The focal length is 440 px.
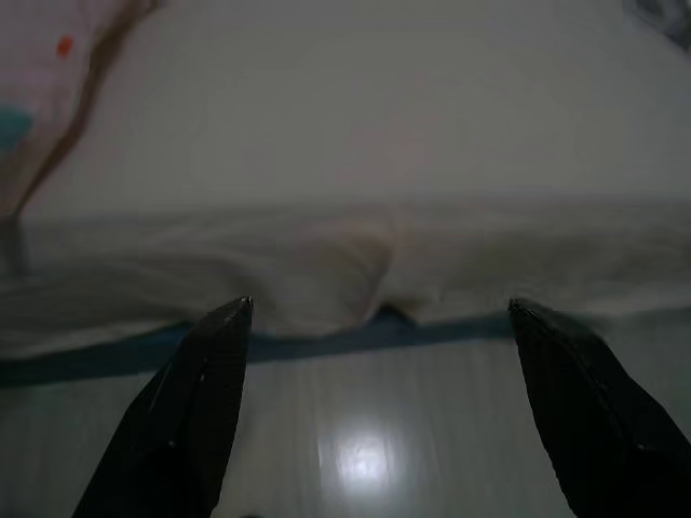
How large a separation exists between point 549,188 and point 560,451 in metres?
0.313

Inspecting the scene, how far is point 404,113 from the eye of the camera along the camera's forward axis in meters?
0.365

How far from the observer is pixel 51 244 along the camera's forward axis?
1.071 feet

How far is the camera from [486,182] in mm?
345

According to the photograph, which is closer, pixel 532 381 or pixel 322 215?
pixel 532 381

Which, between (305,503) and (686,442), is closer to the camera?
(686,442)

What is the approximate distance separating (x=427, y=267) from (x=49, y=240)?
302 millimetres

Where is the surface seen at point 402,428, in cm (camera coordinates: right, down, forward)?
(9.2, 27.0, 68.0)

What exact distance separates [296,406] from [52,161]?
0.500 m

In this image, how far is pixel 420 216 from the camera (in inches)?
13.32

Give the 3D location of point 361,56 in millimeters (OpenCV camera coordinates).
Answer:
(16, -177, 390)

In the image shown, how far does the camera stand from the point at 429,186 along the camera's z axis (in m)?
0.335

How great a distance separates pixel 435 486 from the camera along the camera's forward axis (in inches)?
25.54

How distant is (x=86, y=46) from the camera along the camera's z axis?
34.3cm

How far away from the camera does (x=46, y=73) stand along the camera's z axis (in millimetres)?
310

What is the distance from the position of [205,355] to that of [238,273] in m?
0.302

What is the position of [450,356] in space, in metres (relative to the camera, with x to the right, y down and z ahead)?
(0.180, 0.169, 0.731)

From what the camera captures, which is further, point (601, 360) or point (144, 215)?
point (144, 215)

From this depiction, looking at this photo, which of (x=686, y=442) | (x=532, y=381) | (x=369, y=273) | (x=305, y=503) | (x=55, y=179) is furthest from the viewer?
(x=305, y=503)

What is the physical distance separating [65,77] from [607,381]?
0.387 metres

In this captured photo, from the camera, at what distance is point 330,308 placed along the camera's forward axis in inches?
17.50

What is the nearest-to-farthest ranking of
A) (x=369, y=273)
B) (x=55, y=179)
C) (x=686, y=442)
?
(x=686, y=442), (x=55, y=179), (x=369, y=273)

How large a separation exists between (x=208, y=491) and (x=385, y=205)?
0.272 metres
